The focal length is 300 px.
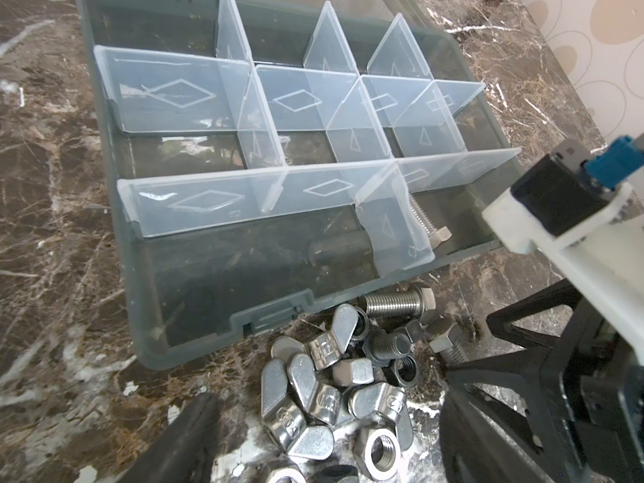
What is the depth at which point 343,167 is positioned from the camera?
16.9 cm

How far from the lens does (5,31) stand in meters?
0.18

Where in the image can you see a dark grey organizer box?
[179,343]

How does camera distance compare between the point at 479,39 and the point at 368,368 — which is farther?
the point at 479,39

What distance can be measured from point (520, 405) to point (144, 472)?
0.27 metres

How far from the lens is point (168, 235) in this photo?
17.5cm

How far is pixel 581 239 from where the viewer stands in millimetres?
138

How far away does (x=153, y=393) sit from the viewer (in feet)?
0.49

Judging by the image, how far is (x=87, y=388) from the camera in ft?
0.47

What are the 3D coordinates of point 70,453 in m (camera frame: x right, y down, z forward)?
(-0.108, 0.085, 0.132)

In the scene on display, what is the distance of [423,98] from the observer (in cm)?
24.2

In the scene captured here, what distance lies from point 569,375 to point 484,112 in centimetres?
22.1

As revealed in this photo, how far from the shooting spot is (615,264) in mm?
135

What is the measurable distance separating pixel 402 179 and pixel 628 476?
0.524 feet

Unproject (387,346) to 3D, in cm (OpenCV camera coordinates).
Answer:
(4.0, 5.9, 18.3)

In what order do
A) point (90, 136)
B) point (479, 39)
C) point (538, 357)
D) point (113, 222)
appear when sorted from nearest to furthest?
1. point (113, 222)
2. point (538, 357)
3. point (90, 136)
4. point (479, 39)

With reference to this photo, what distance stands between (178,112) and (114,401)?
0.485 feet

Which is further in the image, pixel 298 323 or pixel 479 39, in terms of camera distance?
pixel 479 39
